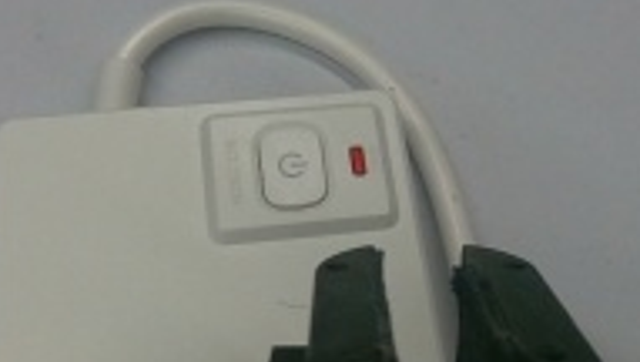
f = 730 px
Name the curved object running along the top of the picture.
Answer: A white cable.
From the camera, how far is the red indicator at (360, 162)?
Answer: 15.3 cm
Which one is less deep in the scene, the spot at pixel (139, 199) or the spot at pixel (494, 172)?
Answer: The spot at pixel (139, 199)
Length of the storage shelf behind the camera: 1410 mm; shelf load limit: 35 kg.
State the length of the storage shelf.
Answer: The storage shelf is 1410 mm long.
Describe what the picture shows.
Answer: A white device with a power button, a small red indicator and a thick white cable lies on a grey surface, with two dark green gripper fingers at the bottom.
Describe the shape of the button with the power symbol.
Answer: It is a rectangle with rounded corners.
